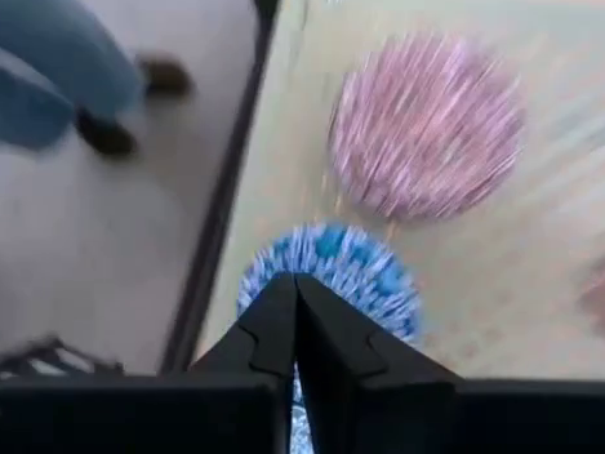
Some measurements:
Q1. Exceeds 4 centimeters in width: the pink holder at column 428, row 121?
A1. Yes.

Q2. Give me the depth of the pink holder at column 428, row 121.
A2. That's 13.8 centimeters.

